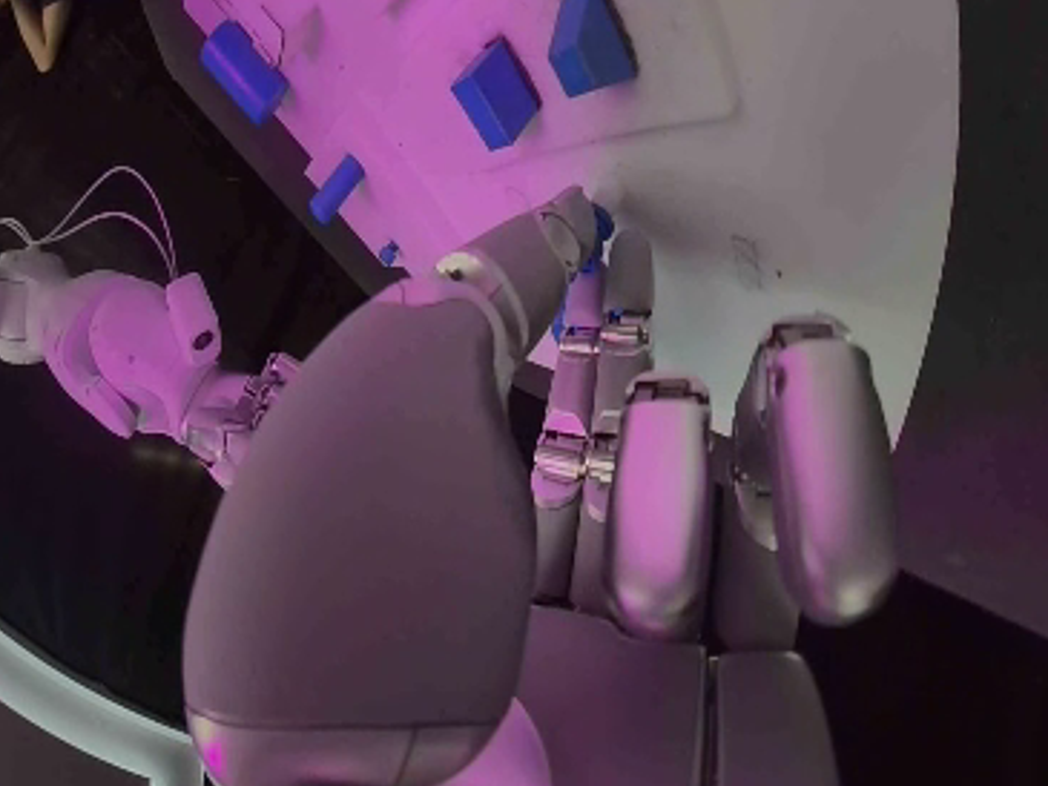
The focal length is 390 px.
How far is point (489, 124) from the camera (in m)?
0.106
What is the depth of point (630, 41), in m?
0.078
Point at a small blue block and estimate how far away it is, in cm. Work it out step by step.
Location: (492, 90)
Edge pixels: (475, 61), (520, 131)
Size in the image = √((520 - 475)² + (131 - 61)²) = 83 px
True size ≈ 2.1 cm
Depth = focal length · true size / size in the image = 390 · 2.1 / 83 = 9.9 cm
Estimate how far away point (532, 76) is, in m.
0.104
